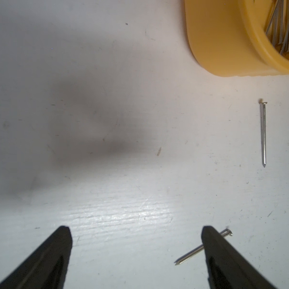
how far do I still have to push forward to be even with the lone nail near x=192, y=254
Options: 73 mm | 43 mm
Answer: 43 mm
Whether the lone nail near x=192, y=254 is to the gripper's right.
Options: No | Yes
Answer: Yes
